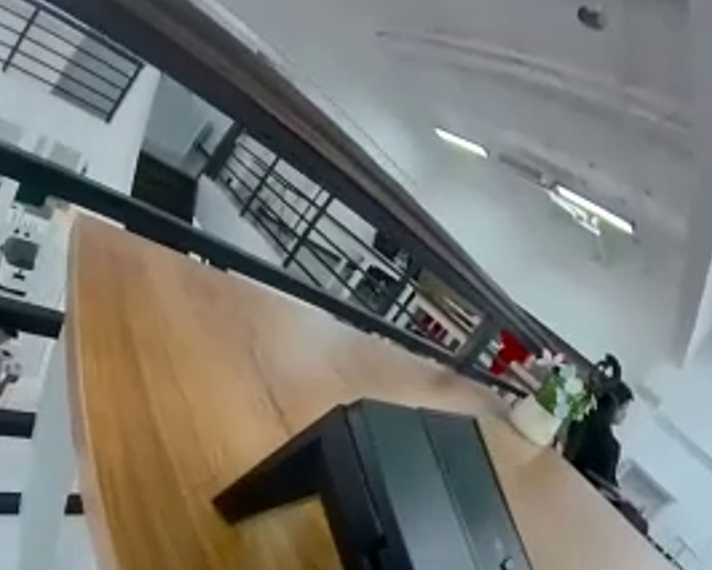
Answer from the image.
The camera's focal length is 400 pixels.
### Do you think the point at (x=523, y=97) or the point at (x=199, y=434) is closer to the camera? Answer in a sentence.
Looking at the point at (x=523, y=97) and the point at (x=199, y=434), the camera sits closer to the point at (x=199, y=434).

### Find the real distance, not the image one, between the point at (x=143, y=555) and the point at (x=523, y=97). Answer in a sentence.
Between the point at (x=143, y=555) and the point at (x=523, y=97), the distance is 519 cm.

### Range to the point at (x=667, y=373)? Tell me briefly.
The point at (x=667, y=373) is at a depth of 384 cm.

### What's the camera's distance to the point at (x=143, y=555)? Answer in a sentence.
The distance from the camera to the point at (x=143, y=555) is 14 cm.

### Which object has the greater depth, the point at (x=186, y=397) or the point at (x=651, y=100)? Answer in a sentence.
As for the point at (x=186, y=397) and the point at (x=651, y=100), the farther away is the point at (x=651, y=100).

### In this image, is the point at (x=699, y=539) over 100 cm away from the camera?
Yes

### Please estimate how far the point at (x=199, y=434) lies from the point at (x=186, y=397). Answer in a sentence.
A string stretched from the point at (x=199, y=434) to the point at (x=186, y=397) would measure 4 cm.

